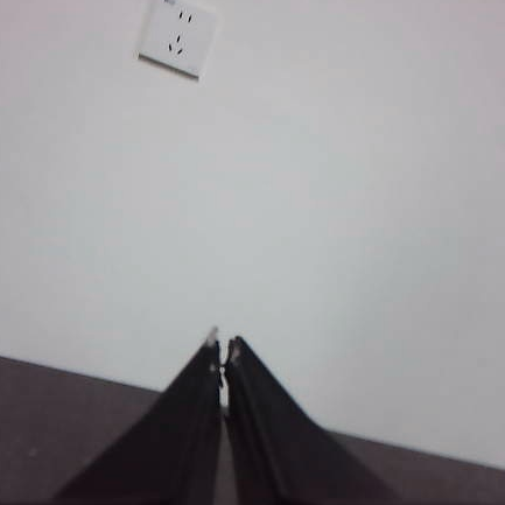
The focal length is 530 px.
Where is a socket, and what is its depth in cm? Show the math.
Location: (179, 33)
Edge pixels: (165, 68), (188, 2)
Size in pixels = √((188 - 165)² + (68 - 2)²) = 70 px
Physical size ≈ 9.0 cm
Depth = focal length · physical size / size in pixels = 530 · 9.0 / 70 = 68.1 cm
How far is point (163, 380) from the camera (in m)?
0.81
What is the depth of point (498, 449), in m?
0.96
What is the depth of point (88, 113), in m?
0.71
